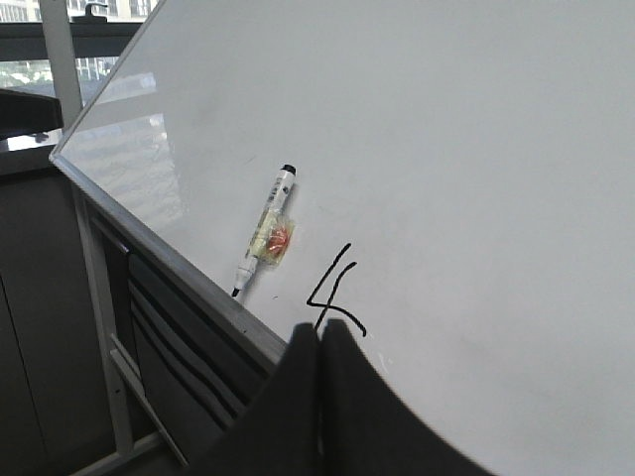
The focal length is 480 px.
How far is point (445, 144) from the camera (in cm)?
38.8
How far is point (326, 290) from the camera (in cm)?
39.7
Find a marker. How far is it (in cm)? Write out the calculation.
Position in the image: (279, 193)
Endpoints: (234, 296), (291, 165)
Size in the image = sqrt((291 - 234)^2 + (296 - 165)^2) = 143 px
Physical size ≈ 13.0 cm
Depth = focal length * physical size / size in the image = 480 * 13.0 / 143 = 43.6 cm
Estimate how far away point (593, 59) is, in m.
0.34
